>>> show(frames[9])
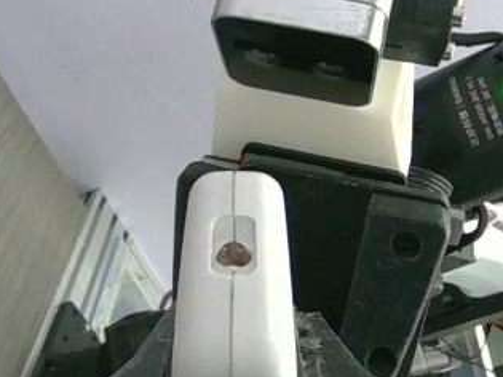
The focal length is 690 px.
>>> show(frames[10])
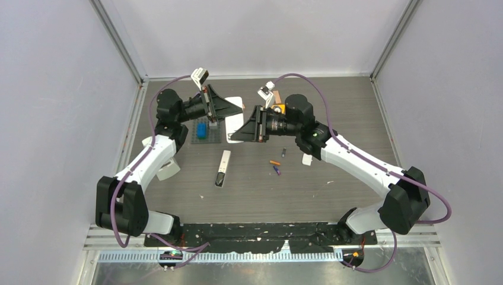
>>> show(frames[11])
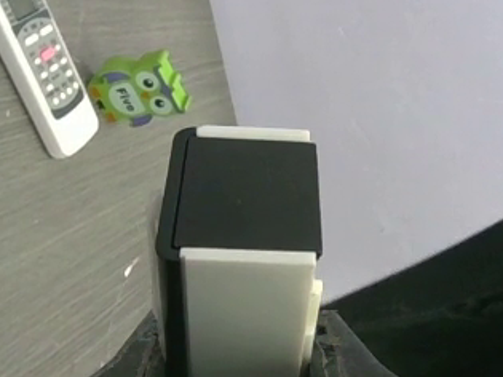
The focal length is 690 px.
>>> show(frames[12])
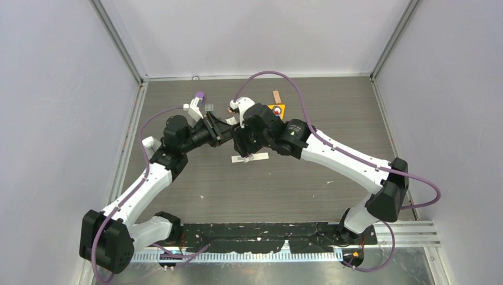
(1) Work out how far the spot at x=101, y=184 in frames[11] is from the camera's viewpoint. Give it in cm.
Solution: 54.1 cm
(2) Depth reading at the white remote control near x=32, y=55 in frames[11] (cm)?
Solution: 46.2 cm
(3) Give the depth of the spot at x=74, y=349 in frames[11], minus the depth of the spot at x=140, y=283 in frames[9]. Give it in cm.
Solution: -44.1 cm
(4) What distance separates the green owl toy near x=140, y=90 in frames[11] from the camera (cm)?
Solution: 53.4 cm
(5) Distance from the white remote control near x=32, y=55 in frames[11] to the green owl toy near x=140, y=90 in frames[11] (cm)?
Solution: 9.4 cm
